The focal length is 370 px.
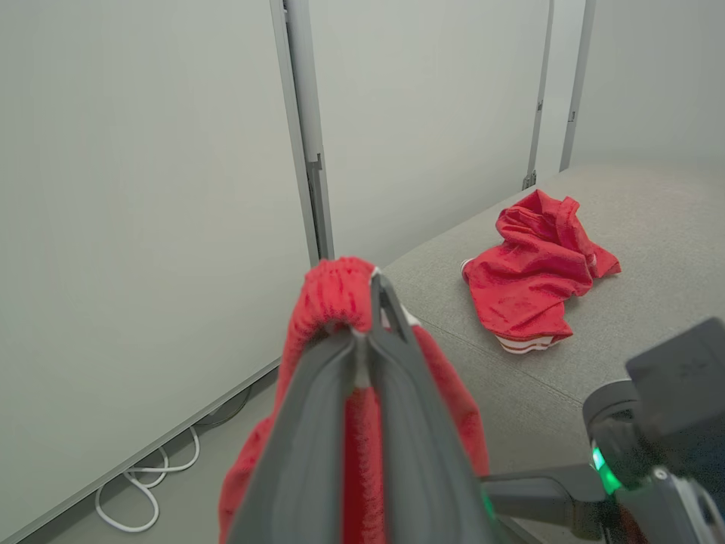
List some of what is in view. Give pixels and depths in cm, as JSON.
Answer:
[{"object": "grey seat", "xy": [688, 242], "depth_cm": 57.3}]

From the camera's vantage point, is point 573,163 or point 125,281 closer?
point 125,281

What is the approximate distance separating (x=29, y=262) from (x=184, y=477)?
0.471 metres

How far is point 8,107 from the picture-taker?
16.37 inches

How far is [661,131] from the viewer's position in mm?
1115

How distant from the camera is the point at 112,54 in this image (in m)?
0.470

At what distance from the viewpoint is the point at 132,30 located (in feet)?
1.559

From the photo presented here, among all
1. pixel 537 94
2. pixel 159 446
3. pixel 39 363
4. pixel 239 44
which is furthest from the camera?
pixel 537 94

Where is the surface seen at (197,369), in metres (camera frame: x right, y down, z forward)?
(-0.312, 0.186, 0.710)

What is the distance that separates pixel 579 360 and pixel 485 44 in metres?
0.984

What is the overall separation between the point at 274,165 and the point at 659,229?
0.696m

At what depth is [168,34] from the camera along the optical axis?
1.662ft

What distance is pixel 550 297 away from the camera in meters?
0.432

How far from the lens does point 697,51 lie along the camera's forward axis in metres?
0.972

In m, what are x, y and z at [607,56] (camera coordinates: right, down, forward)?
(0.804, -0.707, 1.144)

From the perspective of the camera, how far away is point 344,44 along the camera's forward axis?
0.710m

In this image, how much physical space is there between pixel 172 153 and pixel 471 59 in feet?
2.787

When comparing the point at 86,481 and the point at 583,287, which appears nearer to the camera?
the point at 583,287
